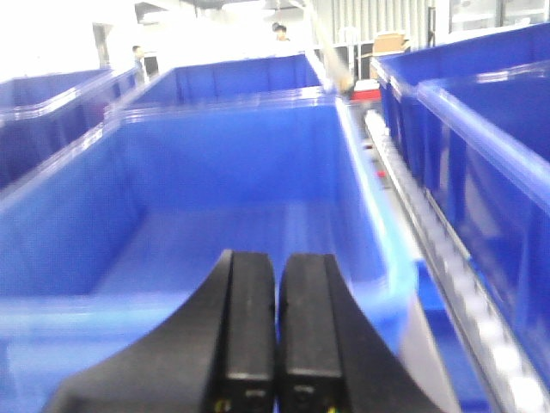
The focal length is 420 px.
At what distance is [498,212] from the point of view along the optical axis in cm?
38.4

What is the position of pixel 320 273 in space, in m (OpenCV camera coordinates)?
(0.014, 0.022, 0.107)

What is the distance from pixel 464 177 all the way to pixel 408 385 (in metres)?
0.449

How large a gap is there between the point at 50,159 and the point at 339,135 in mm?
474

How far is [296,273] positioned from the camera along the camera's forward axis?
107mm

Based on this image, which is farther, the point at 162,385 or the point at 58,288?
the point at 58,288

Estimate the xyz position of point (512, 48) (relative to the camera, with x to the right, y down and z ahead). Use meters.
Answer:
(0.469, -0.262, 0.809)

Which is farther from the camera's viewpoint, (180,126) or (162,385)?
(180,126)

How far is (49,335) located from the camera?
0.210 metres

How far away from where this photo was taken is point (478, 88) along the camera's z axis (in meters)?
0.565

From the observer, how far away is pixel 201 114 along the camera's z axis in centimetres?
57.3

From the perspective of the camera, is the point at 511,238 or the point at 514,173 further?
the point at 511,238

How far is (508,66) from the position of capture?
32.40 inches

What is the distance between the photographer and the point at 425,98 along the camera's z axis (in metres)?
0.546

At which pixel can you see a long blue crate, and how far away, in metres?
[223, 215], 0.612 metres

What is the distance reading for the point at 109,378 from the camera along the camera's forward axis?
0.205 ft

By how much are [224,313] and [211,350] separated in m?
0.016

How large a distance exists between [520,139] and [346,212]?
0.302 metres
